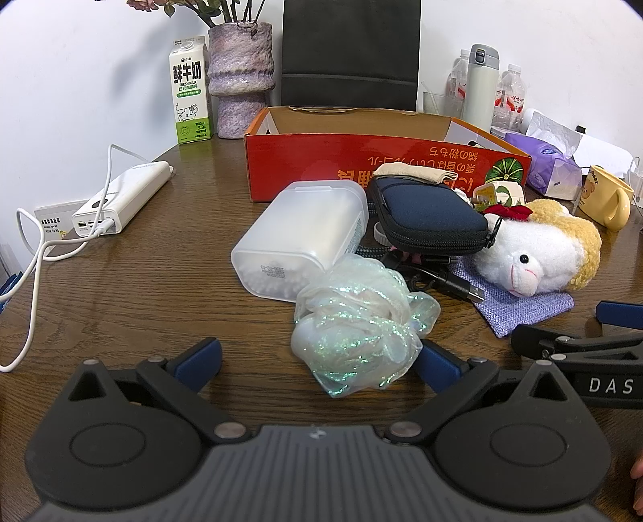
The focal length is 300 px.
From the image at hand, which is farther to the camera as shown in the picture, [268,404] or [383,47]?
[383,47]

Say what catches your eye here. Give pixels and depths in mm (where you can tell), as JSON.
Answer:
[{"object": "white power bank", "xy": [125, 197], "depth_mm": 261}, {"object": "black USB cable", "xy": [462, 287]}, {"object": "milk carton", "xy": [191, 92], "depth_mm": 483}, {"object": "navy zip case", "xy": [430, 217], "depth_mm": 174}, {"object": "translucent plastic container", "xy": [306, 237], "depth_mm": 166}, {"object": "vase", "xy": [241, 80], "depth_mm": 455}]

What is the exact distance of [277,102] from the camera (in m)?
0.553

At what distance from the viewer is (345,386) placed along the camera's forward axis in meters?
0.121

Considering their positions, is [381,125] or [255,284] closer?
[255,284]

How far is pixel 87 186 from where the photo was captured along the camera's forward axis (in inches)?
27.28

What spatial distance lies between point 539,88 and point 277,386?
85.5 cm

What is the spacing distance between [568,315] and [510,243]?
8.4cm

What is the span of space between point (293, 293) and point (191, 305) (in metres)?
0.070

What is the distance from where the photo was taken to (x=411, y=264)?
0.196 metres

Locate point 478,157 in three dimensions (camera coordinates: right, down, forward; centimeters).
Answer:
(16.9, -11.9, 27.2)

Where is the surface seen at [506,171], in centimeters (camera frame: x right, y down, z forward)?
(21.5, -11.2, 28.3)

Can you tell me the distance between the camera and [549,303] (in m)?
0.177

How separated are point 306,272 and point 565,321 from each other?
0.643 feet

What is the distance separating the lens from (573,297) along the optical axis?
0.614 ft

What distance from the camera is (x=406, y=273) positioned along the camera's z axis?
0.197 m

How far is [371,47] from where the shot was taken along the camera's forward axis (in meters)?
0.425

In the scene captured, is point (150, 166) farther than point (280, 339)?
Yes
